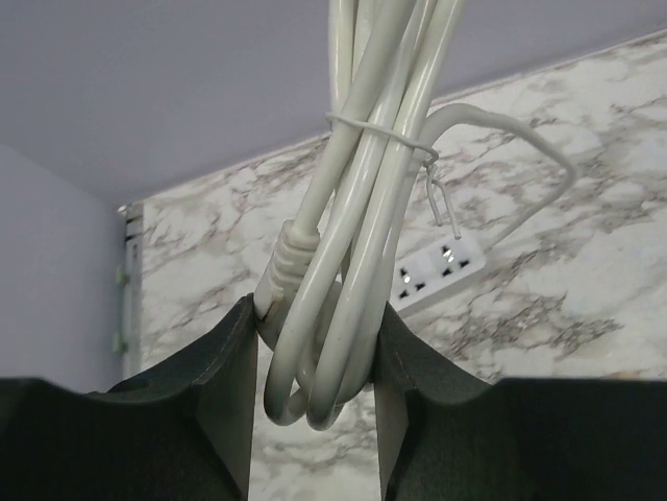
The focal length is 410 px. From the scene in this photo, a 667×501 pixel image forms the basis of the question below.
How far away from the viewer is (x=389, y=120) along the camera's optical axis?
0.110 meters

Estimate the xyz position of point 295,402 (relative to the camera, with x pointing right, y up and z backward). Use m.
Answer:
(-0.012, -0.044, -0.122)

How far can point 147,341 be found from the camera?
533 millimetres

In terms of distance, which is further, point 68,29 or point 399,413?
point 68,29

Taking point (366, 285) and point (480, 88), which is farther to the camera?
point (480, 88)

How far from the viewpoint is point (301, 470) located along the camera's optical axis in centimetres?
43.1

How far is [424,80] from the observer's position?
0.109 m

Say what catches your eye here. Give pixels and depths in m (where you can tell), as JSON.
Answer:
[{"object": "bundled white cable", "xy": [354, 209]}, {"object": "white power strip", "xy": [438, 273], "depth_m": 0.455}, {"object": "moulded cable boot", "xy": [287, 261]}]

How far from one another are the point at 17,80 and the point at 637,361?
0.683 metres

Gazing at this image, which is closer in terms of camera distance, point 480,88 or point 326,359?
point 326,359

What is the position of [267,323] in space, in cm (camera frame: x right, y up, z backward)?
(-2.2, -2.1, -12.9)

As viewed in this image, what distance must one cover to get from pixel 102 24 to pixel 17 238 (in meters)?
0.266

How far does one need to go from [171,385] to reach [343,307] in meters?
0.050

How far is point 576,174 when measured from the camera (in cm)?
45.8

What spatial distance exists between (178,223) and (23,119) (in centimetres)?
21.2

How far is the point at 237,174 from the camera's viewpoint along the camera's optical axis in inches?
23.29

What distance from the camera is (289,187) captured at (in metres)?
0.560

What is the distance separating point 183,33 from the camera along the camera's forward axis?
1.334ft
